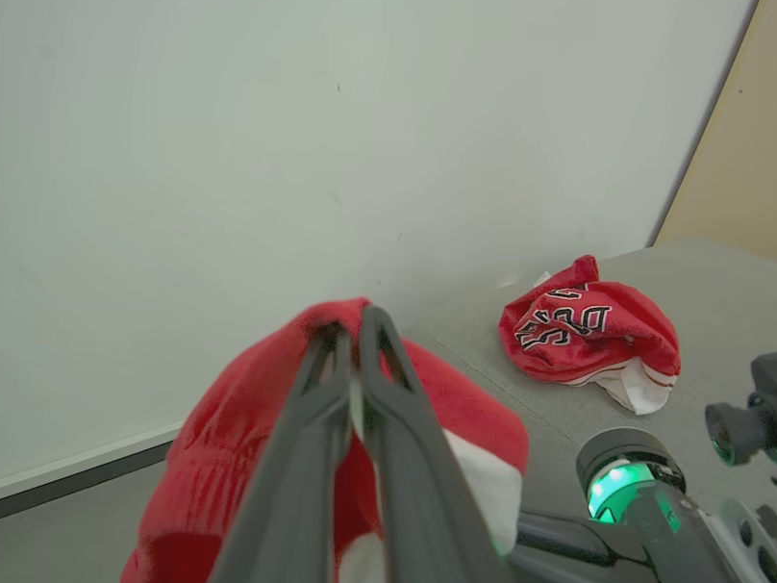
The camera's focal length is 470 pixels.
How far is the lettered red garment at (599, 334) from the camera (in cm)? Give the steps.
Physical span ≈ 12.9 cm
Edges: (564, 383), (633, 288)
Apparent span = √((633 - 564)² + (383 - 288)²) = 117 px
Depth = focal length · physical span / apparent span = 470 · 12.9 / 117 = 51.8 cm
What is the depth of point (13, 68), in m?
0.451
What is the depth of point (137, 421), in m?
0.729
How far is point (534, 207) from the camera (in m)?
1.109
